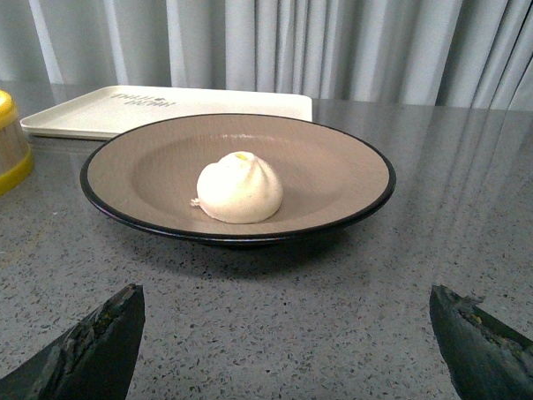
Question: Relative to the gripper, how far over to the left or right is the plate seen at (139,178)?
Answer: Left by 9.0cm

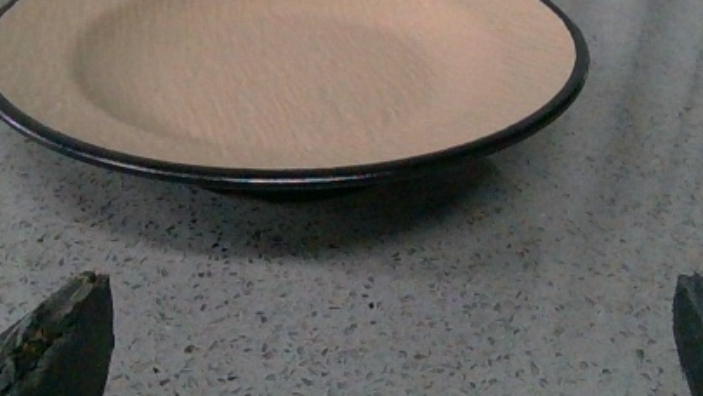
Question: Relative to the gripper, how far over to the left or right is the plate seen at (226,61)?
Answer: Left by 5.0cm

